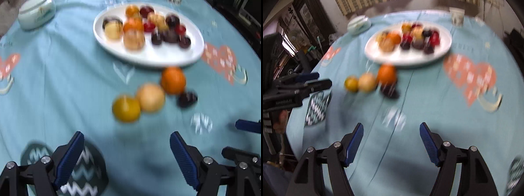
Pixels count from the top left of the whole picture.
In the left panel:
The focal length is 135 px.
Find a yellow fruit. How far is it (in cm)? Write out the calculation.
Pixel: (126, 108)
Endpoints: (112, 109), (140, 109)
Apparent size = 140 - 112 = 28 px
Real size ≈ 3.7 cm
Distance from the camera = focal length * real size / apparent size = 135 * 3.7 / 28 = 17.8 cm
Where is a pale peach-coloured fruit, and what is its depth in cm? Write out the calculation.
Pixel: (151, 97)
Endpoints: (145, 83), (157, 111)
Apparent size = sqrt((157 - 145)^2 + (111 - 83)^2) = 30 px
Real size ≈ 4.5 cm
Distance from the camera = focal length * real size / apparent size = 135 * 4.5 / 30 = 20.2 cm
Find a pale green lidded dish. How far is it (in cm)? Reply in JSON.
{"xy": [36, 13], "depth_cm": 26.8}
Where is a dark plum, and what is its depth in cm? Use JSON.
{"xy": [187, 99], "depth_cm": 19.1}
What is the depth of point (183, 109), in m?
0.210
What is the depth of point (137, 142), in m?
0.183
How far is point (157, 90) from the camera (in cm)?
19.3
